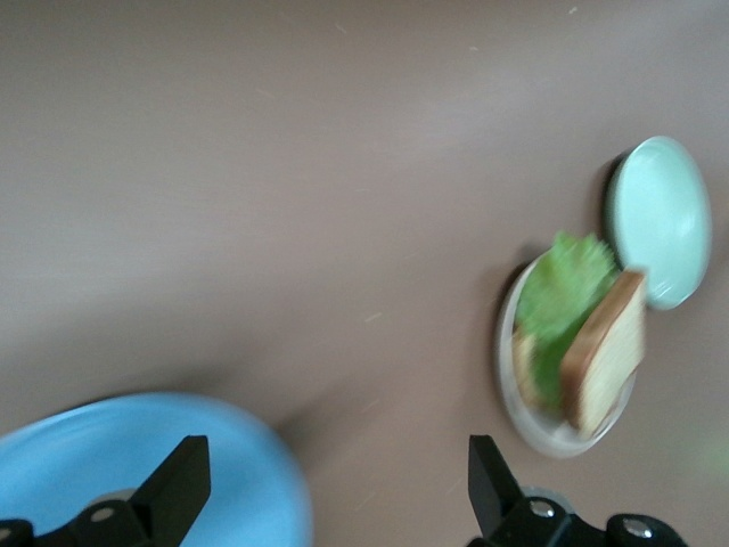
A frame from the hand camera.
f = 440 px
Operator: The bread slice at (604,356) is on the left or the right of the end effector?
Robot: The side of the gripper that the bread slice at (604,356) is on is the right.
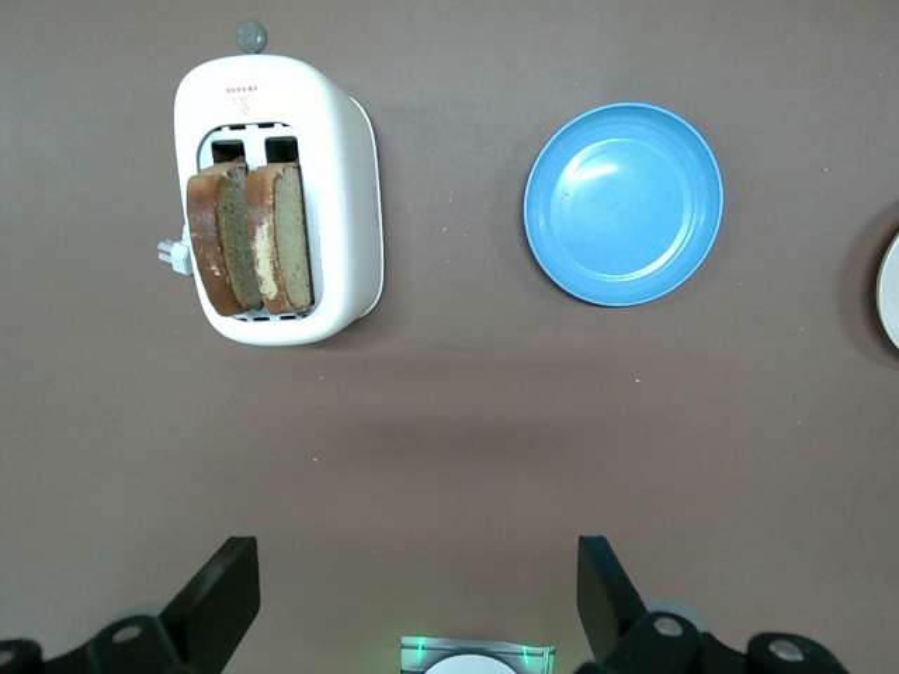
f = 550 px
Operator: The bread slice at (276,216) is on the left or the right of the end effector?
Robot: The side of the gripper that the bread slice at (276,216) is on is the left.
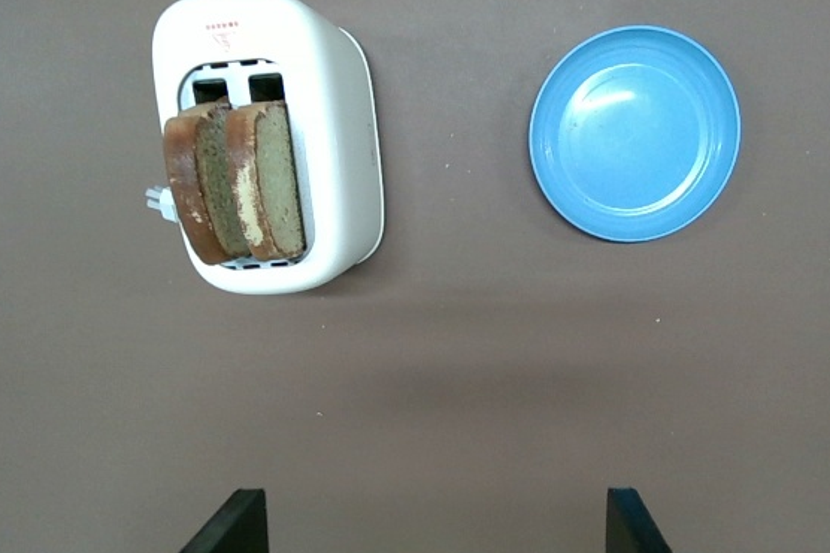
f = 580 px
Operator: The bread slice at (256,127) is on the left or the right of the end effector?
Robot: The side of the gripper that the bread slice at (256,127) is on is the left.
